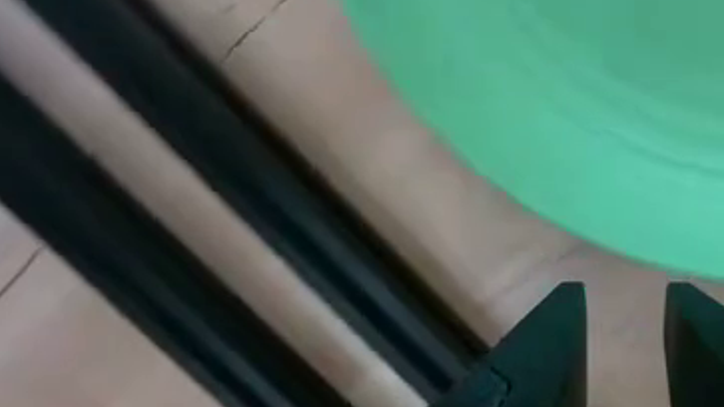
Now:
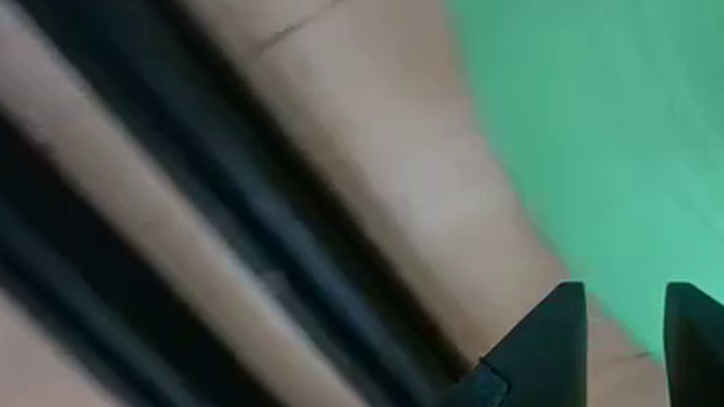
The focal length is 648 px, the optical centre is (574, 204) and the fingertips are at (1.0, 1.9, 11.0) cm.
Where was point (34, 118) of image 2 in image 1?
[83, 131]
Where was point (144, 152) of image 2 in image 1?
[168, 146]
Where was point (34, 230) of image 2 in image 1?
[97, 221]
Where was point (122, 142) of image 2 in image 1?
[151, 139]
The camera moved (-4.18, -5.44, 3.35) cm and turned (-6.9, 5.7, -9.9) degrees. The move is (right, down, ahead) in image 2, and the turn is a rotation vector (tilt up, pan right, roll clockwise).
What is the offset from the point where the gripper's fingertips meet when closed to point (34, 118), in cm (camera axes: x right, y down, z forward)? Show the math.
In image 1: (83, 131)
Lens distortion: small
Corrected for the turn = (83, 131) rotated by (6.9, -5.7, 9.9) degrees = (-15, -60)
Parallax in y = -60 - 118 = -178 px
Pixels from centre = -60 - 204 = -264 px
Depth = (focal length × move down - pixels from centre × move ahead) / parallax = (648 × (-5.44) - (-264) × 3.35) / (-178) = (-3525.12 - (-884.4)) / (-178) = -2640.72 / (-178) = 14.8 cm
Right of the camera ≈ -12.5 cm
Down from the camera ≈ -2.0 cm
Offset = (right, down, depth) - fingertips = (-12.5, -2.0, 14.8) - (1.0, 1.9, 11.0) = (-13.5, -3.9, 3.8) cm
If I closed now, would that point be between the fingertips? no
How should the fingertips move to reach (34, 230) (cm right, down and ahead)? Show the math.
In image 1: (97, 221)
Lens distortion: small
Corrected for the turn = (97, 221) rotated by (6.9, -5.7, 9.9) degrees = (-6, 45)
Parallax in y = 45 - 230 = -185 px
Pixels from centre = 45 - 204 = -159 px
Depth = (focal length × move down - pixels from centre × move ahead) / parallax = (648 × (-5.44) - (-159) × 3.35) / (-185) = (-3525.12 - (-532.65)) / (-185) = -2992.47 / (-185) = 16.2 cm
Right of the camera ≈ -13.7 cm
Down from the camera ≈ 0.7 cm
Offset = (right, down, depth) - fingertips = (-13.7, 0.7, 16.2) - (1.0, 1.9, 11.0) = (-14.7, -1.2, 5.2) cm
If I closed now, would that point be between the fingertips? no
